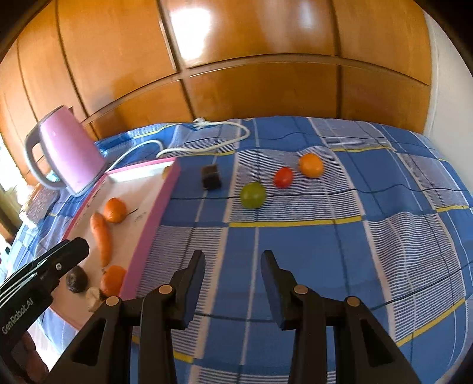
Operator: What's the as-the-crow-flies distance from the small orange fruit at (x=115, y=208) to the red tomato at (x=283, y=177) (cm)? Roughly is fine. Answer in JSON.
Robot: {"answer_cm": 24}
Operator: To pick up the green tomato at (x=252, y=195), how wide is it across (cm)? Roughly is fine. Answer in JSON.
Robot: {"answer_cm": 3}
Operator: How wide should I open the fingers to get around the red tomato at (x=283, y=177) (cm)? Roughly is fine. Answer in JSON.
Robot: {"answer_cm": 3}
